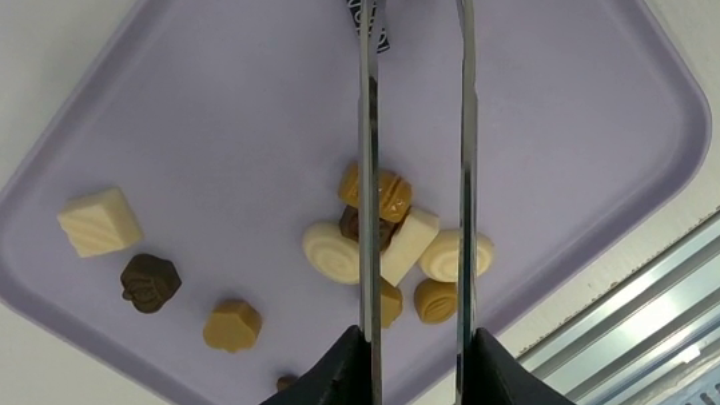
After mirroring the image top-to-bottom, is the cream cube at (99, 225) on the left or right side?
Left

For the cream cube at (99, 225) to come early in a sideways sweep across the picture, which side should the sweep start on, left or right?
Left

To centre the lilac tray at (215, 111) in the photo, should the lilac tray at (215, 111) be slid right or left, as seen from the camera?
Right

